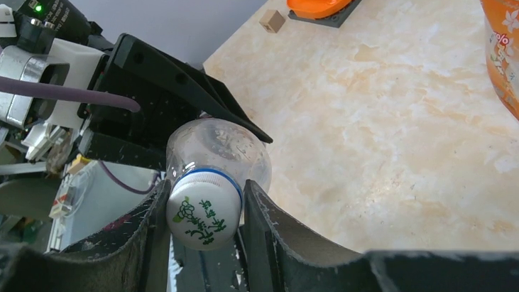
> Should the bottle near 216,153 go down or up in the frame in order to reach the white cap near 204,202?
down
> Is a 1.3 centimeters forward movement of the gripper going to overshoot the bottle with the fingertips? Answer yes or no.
No
